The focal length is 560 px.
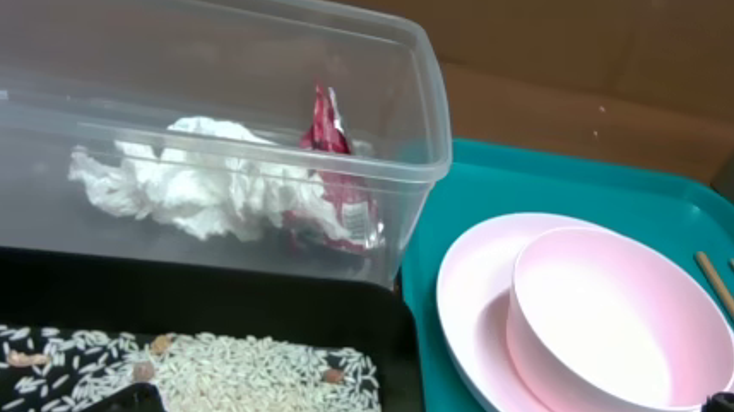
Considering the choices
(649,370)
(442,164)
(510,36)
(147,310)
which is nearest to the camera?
(442,164)

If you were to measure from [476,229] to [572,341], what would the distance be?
0.088 metres

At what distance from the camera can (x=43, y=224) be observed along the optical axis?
27.5cm

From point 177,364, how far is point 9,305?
3.03 inches

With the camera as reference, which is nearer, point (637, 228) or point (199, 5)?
point (199, 5)

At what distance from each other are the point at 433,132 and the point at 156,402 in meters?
0.206

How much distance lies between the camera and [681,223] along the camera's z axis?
1.419 feet

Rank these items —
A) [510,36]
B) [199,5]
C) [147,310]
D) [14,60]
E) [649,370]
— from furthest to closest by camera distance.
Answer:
[510,36] > [14,60] > [199,5] > [649,370] > [147,310]

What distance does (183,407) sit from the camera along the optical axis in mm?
247

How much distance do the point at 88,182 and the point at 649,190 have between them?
0.418 m

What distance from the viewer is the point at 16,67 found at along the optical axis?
0.401m

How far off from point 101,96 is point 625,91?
531mm

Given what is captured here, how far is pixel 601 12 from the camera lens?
567 mm

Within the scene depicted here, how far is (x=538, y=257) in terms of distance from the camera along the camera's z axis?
304 mm

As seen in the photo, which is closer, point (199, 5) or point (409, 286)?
point (409, 286)

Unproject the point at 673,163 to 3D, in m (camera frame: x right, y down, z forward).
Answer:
(0.310, -0.044, 0.529)

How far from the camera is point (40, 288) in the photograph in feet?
0.853

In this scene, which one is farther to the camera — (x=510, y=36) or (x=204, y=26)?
(x=510, y=36)

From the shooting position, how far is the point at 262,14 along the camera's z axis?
0.374 metres

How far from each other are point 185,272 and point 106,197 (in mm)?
47

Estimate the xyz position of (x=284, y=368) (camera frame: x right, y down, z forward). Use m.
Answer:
(-0.038, 0.078, 0.270)

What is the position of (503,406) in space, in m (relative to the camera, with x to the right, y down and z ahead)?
(0.068, 0.099, 0.267)

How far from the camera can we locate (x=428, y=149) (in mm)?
272
